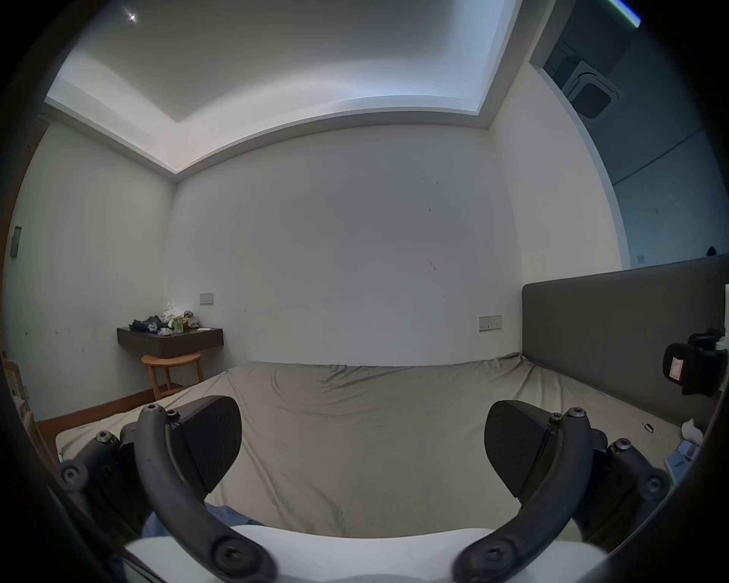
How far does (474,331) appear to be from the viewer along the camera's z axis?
131.0cm

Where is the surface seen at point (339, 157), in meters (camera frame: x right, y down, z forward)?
(-0.198, -1.050, 1.458)

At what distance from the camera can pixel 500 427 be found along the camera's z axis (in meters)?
0.073

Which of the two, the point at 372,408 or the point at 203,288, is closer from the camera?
the point at 372,408

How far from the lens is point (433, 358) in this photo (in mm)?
1334

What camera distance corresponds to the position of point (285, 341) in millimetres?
1444

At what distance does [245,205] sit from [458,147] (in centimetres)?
178.8

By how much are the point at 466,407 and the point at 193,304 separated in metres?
2.154

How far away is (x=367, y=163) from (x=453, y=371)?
1551mm

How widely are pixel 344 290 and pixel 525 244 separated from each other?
4.281 ft

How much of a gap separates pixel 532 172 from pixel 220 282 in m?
2.429

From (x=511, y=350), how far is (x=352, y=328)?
113.9 centimetres

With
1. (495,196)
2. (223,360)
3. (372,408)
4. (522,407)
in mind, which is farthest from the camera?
(223,360)

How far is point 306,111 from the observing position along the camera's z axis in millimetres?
1414

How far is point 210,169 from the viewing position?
5.264 ft

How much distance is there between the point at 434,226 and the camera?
1368mm

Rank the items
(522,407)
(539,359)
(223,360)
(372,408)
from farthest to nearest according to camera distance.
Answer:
(223,360) → (539,359) → (372,408) → (522,407)

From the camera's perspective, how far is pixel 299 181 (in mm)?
1481

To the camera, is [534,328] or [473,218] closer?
[534,328]

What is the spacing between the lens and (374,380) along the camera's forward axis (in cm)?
111.9

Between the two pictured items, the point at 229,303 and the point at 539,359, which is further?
the point at 229,303

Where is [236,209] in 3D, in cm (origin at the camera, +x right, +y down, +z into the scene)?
(-108.0, -70.1, 153.3)

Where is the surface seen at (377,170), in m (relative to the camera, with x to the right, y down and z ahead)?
(0.097, -0.893, 1.424)
